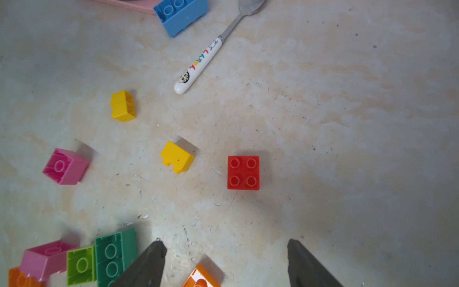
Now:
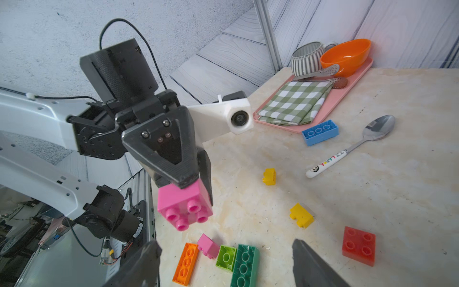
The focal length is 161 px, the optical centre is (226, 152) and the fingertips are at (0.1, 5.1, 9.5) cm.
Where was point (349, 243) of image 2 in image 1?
[233, 179]
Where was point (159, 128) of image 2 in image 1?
out of view
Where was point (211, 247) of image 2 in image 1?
[50, 263]
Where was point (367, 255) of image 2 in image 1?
[252, 186]
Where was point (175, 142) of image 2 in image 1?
out of view
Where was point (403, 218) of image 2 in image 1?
[282, 122]
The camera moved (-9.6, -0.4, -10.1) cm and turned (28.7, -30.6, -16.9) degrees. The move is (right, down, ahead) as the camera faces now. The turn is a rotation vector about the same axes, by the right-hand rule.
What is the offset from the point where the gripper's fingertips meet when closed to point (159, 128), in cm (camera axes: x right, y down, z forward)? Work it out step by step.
Same point in image 1: out of view, so can't triangulate
Estimated depth ≈ 14.3 cm
Right of the camera = (x - centre x) × depth / focal length = (159 - 226) × 14.3 / 161 = -6.0 cm
Down from the camera = (y - centre y) × depth / focal length = (128 - 152) × 14.3 / 161 = -2.1 cm
Offset = (right, down, depth) - fingertips = (-6.0, -2.1, 14.3) - (0.1, 5.1, 9.5) = (-6.1, -7.2, 4.8) cm
Would closing now pinch that exact spot? no
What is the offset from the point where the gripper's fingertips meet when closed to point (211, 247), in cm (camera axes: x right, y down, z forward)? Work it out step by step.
Same point in image 1: (50, 263)
Lens distortion: small
Corrected for the turn = (50, 263) rotated by (-28.7, 30.6, 16.9) degrees = (114, 293)
Disparity in x = 114 - 211 = -97 px
Pixels from centre = 114 - 226 = -112 px
Depth = (focal length × move right - pixels from centre × move ahead) / disparity = (161 × (-9.6) - (-112) × (-10.1)) / (-97) = (-1545.6 - 1131.2) / (-97) = -2676.8 / (-97) = 27.6 cm
Right of the camera ≈ -2.4 cm
Down from the camera ≈ 15.1 cm
Offset = (right, down, depth) - fingertips = (-2.4, 15.1, 27.6) - (0.1, 5.1, 9.5) = (-2.5, 10.0, 18.1) cm
Would closing now pinch that exact spot? no
